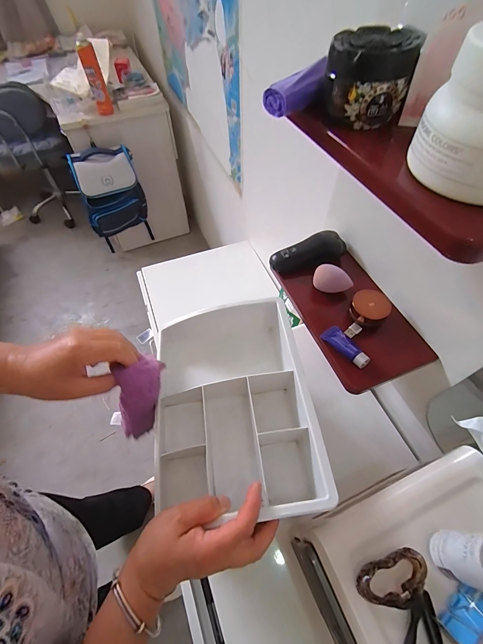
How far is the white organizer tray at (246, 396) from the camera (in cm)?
40.1
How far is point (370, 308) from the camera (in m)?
0.41
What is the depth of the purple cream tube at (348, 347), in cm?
39.3
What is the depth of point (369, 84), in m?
0.21
